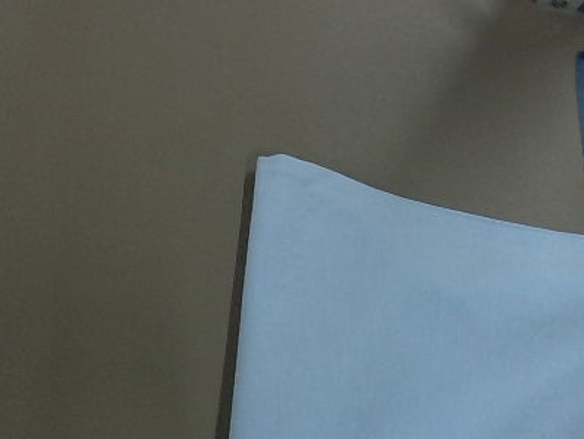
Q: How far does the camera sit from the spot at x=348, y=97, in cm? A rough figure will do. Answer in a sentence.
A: The spot at x=348, y=97 is at a depth of 36 centimetres.
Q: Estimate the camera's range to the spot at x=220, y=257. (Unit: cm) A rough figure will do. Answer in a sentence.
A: The spot at x=220, y=257 has a depth from the camera of 30 centimetres.
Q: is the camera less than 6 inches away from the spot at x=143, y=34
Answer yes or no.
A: no
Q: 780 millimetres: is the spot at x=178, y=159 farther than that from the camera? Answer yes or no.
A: no
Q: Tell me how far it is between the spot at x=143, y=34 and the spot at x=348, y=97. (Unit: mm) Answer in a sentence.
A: As the crow flies, the spot at x=143, y=34 to the spot at x=348, y=97 is 110 millimetres.
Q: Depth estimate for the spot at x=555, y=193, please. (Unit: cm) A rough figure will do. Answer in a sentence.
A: In camera coordinates, the spot at x=555, y=193 has a depth of 37 centimetres.
